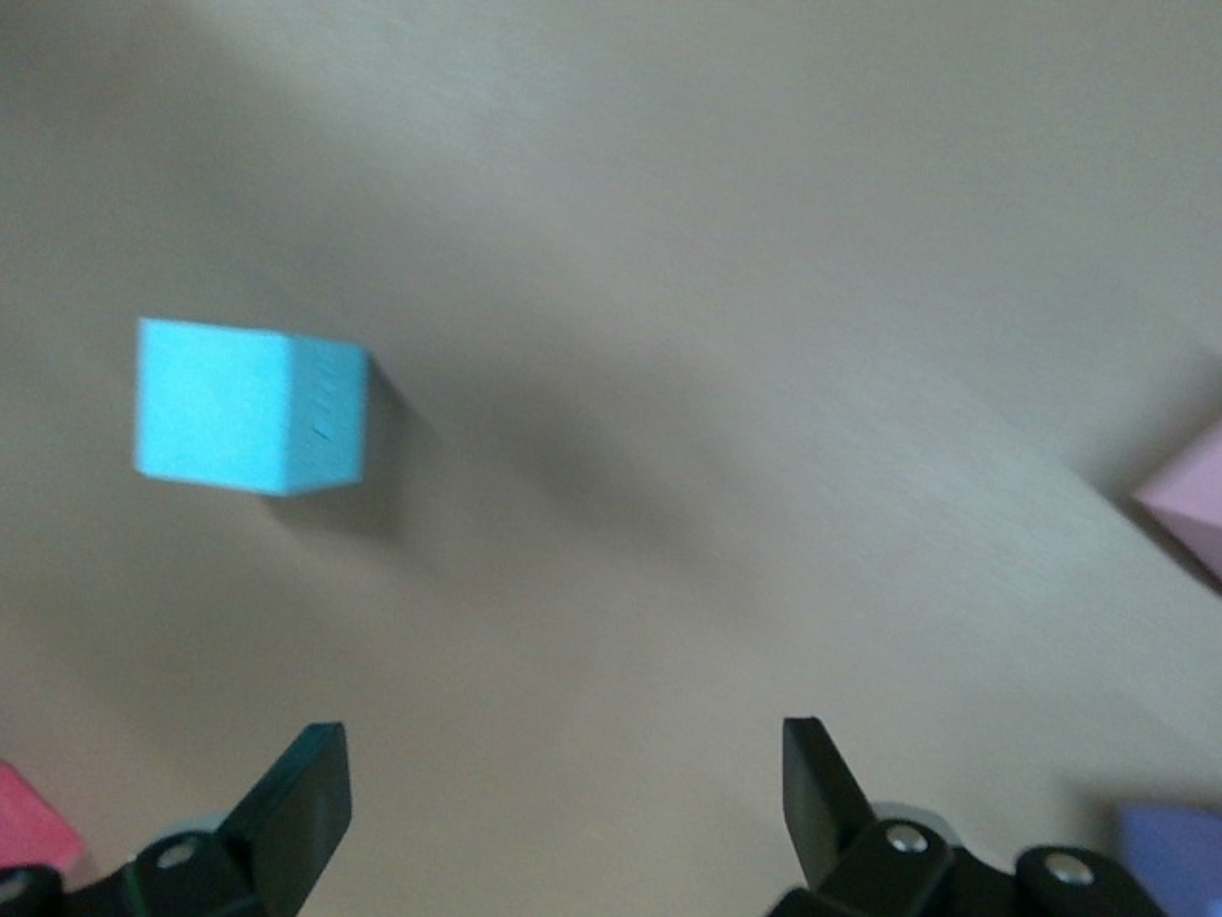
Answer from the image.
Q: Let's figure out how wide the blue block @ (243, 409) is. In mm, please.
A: Roughly 57 mm.
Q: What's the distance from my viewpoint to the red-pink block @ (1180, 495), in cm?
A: 27.4 cm from the camera.
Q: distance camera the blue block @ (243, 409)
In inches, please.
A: Roughly 10.5 in from the viewpoint.
